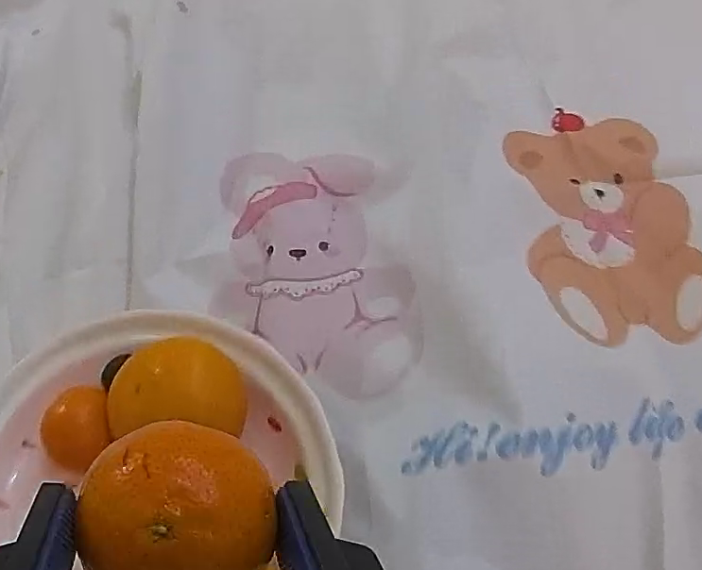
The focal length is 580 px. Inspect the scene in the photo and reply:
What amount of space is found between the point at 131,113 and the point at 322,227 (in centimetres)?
16.5

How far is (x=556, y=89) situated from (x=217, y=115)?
21.3 cm

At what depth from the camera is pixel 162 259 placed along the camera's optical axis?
308mm

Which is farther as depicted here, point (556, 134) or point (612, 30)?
point (612, 30)

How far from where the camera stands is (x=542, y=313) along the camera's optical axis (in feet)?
0.846

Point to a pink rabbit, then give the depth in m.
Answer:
(313, 260), 0.297 m

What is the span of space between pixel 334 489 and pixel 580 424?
0.108m

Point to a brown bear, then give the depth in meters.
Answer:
[615, 232], 0.276 meters

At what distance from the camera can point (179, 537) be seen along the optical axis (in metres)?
0.093

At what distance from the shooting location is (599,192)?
28.7cm

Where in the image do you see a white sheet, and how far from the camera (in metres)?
(482, 5), 0.368 metres

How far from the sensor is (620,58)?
328 millimetres

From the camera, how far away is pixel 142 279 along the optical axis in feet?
0.981

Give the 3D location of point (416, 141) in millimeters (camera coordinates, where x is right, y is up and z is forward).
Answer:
(39, 80, 321)

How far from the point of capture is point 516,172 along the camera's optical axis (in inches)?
11.79

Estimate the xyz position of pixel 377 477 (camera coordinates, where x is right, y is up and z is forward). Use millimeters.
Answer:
(14, -79, 237)

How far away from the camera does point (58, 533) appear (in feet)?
0.288

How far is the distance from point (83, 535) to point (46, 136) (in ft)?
1.176

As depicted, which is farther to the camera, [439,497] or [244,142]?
[244,142]

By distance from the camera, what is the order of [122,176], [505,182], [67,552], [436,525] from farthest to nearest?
[122,176] > [505,182] > [436,525] > [67,552]
